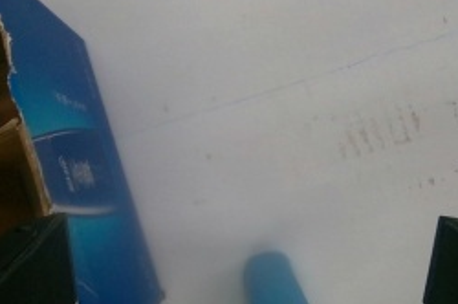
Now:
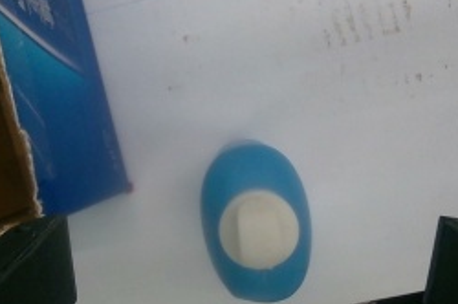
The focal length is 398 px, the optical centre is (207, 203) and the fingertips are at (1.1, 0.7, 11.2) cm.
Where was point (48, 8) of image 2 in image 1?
[88, 168]
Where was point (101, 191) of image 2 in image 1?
out of view
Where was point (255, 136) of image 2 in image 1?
[278, 246]
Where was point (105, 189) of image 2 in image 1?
out of view
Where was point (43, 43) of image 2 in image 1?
[89, 210]
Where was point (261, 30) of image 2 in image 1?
[279, 146]
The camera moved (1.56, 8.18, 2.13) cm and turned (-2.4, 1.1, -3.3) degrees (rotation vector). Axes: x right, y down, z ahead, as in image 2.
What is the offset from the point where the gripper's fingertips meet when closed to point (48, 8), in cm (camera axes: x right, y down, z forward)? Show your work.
Match in image 1: (88, 168)
Lens distortion: small
With the camera's turn undone = (88, 168) rotated by (2.4, -1.1, 3.3) degrees = (82, 144)
Parallax in y = 144 - 8 = 136 px
Pixels from centre = 144 - 203 = -59 px
Depth = (focal length * move down - pixels from centre * move ahead) / parallax = (398 * 8.18 - (-59) * 2.13) / 136 = (3255.64 - (-125.67)) / 136 = 3381.31 / 136 = 24.9 cm
Right of the camera = (x - centre x) * depth / focal length = (48 - 207) * 24.9 / 398 = -9.9 cm
Down from the camera = (y - centre y) * depth / focal length = (8 - 203) * 24.9 / 398 = -12.2 cm
Offset = (right, down, depth) - fingertips = (-9.9, -12.2, 24.9) - (1.1, 0.7, 11.2) = (-11.0, -12.9, 13.7) cm
Between the fingers? no
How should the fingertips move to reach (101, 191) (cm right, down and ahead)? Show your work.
Match in image 1: out of view, so can't triangulate
Estimated depth ≈ 27.6 cm
Right of the camera = (x - centre x) * depth / focal length = (101 - 207) * 27.6 / 398 = -7.4 cm
Down from the camera = (y - centre y) * depth / focal length = (191 - 203) * 27.6 / 398 = -0.8 cm
Offset = (right, down, depth) - fingertips = (-7.4, -0.8, 27.6) - (1.1, 0.7, 11.2) = (-8.5, -1.5, 16.4) cm
Between the fingers? no
